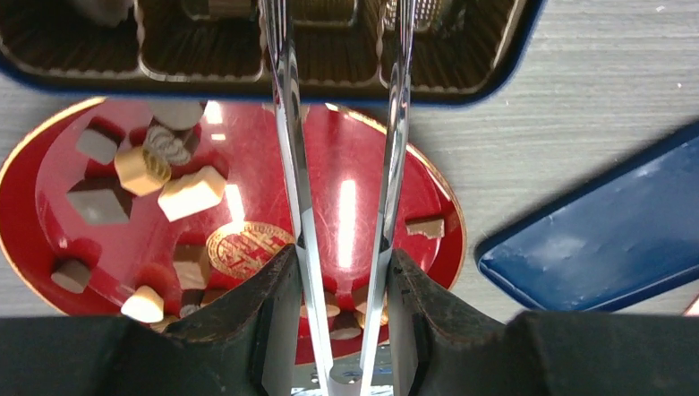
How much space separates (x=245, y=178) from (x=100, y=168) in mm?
83

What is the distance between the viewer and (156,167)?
0.691 feet

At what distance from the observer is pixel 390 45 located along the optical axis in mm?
149

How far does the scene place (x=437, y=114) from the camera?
21.9cm

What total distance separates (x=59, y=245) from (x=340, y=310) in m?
0.225

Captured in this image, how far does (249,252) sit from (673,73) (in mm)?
285

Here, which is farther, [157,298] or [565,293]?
[565,293]

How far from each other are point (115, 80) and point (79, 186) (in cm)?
11.4

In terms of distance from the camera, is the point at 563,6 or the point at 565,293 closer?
the point at 563,6

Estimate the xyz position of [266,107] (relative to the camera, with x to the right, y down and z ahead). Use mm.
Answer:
(-43, -47, 202)

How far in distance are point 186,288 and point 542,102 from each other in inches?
10.70

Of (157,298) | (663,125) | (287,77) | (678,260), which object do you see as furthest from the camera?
(678,260)

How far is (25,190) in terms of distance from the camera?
0.223 meters

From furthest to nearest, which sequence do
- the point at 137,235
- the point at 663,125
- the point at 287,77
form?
the point at 137,235
the point at 663,125
the point at 287,77

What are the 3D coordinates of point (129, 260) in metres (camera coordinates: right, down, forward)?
(-0.166, 0.047, 0.289)

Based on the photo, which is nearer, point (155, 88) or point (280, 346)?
point (280, 346)

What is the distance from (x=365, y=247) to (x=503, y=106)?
139 millimetres

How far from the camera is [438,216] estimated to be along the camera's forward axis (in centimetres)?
27.1

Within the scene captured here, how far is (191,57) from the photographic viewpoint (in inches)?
5.92

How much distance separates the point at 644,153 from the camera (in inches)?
9.68

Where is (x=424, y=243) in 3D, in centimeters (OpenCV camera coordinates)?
(5.7, 3.4, 29.3)

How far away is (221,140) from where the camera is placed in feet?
0.717

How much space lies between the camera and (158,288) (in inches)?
12.46
